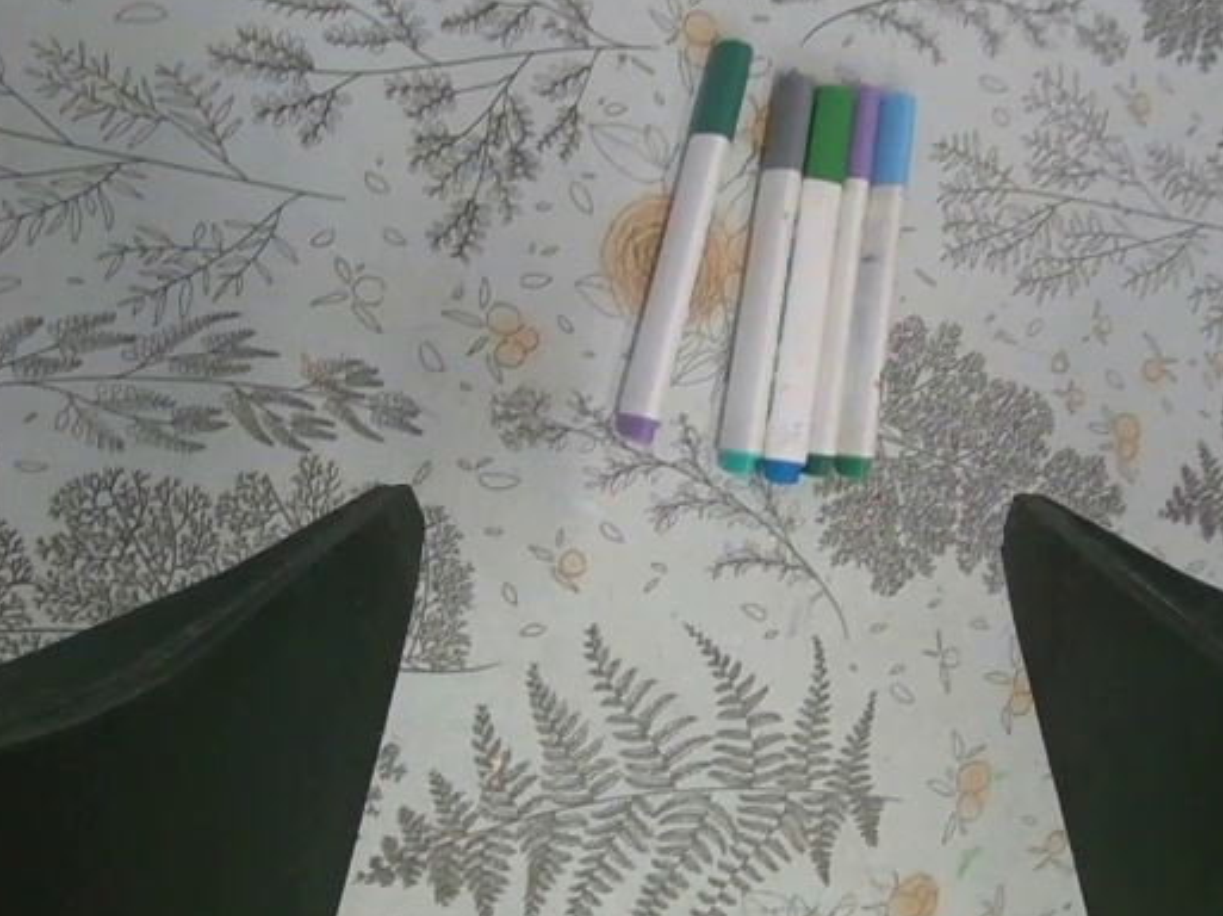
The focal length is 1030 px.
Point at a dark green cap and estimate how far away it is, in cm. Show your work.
Pixel: (723, 84)
Edge pixels: (712, 132), (733, 41)
Size in pixels = √((733 - 712)² + (132 - 41)²) = 93 px
Actual size ≈ 2.9 cm
Depth = focal length · actual size / size in pixels = 1030 · 2.9 / 93 = 32.1 cm
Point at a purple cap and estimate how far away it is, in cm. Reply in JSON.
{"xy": [864, 96], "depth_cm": 32.1}
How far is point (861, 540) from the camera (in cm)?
32.8
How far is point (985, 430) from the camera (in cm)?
34.5
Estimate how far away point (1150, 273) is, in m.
0.372
